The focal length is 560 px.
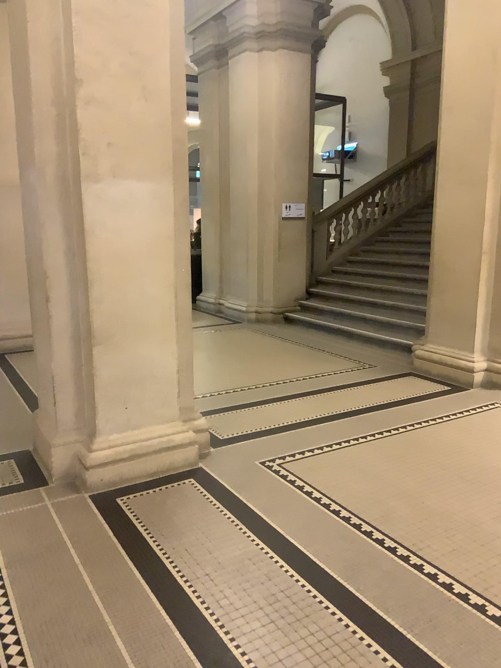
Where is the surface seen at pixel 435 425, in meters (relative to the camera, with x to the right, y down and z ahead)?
(1.40, 0.74, 4.16)

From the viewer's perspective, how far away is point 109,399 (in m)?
3.27

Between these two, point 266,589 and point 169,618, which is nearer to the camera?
point 169,618

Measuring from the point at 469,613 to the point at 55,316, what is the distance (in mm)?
2540

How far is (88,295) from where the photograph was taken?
3096 millimetres

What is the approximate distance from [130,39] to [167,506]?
2517mm

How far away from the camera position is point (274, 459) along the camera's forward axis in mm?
3584

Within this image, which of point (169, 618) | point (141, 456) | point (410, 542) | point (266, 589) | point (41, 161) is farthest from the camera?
point (141, 456)

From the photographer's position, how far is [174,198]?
129 inches

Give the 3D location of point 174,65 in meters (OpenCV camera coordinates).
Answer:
(-0.43, -1.51, 3.21)

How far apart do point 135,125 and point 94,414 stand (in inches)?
65.3

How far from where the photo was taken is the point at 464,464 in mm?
3477

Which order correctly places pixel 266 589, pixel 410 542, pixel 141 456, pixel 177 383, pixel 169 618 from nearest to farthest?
pixel 169 618
pixel 266 589
pixel 410 542
pixel 141 456
pixel 177 383

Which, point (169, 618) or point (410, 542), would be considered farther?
point (410, 542)

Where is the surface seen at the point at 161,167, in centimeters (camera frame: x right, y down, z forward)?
(-51, -92, 322)

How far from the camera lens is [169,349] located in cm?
341

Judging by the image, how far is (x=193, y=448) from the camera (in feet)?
11.6

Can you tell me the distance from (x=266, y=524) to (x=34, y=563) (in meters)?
1.10

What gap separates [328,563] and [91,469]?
4.83ft

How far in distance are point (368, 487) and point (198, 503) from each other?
38.4 inches

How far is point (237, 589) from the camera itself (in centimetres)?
230

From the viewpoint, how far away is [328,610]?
2189 millimetres

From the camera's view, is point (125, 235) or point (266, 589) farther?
point (125, 235)
